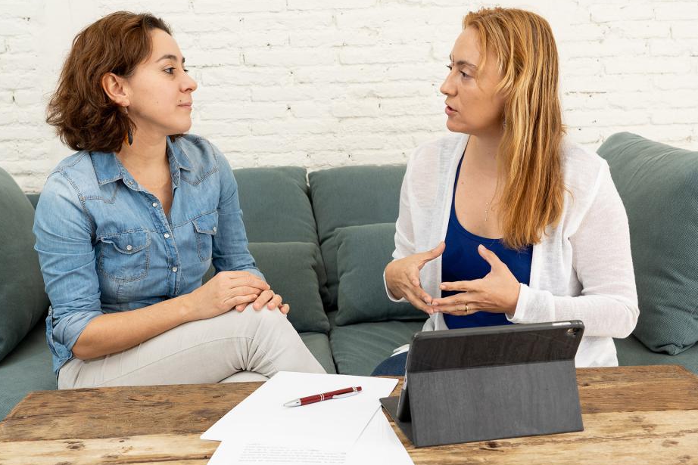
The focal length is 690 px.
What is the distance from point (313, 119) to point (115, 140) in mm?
1234

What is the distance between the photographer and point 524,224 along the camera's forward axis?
154cm

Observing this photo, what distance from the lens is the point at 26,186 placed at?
2.76 m

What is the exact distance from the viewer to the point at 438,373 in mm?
1022

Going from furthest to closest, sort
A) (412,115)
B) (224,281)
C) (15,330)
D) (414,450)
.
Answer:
(412,115) > (15,330) > (224,281) > (414,450)

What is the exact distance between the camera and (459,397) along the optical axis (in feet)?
3.36

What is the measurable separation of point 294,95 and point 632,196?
1.35 metres

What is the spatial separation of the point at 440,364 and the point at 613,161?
1561 millimetres

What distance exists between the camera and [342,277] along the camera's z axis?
2.36 meters

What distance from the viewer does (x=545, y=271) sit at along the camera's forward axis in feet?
5.12

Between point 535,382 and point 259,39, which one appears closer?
point 535,382

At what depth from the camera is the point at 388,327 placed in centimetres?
231

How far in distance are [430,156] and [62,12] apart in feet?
5.56

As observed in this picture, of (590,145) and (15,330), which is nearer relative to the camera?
(15,330)

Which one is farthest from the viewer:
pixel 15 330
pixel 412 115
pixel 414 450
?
pixel 412 115

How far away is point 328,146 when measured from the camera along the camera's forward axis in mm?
2826

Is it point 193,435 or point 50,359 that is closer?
point 193,435

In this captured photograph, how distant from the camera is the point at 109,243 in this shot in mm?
1608

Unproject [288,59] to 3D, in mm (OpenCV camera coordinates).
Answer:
(-242, -689, 2743)

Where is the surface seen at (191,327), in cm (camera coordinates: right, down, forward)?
(-34, 20, 148)

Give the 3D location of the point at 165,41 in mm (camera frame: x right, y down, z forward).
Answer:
(-453, -473, 1702)

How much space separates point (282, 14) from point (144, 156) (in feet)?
3.98

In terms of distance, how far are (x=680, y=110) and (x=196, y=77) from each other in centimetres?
200
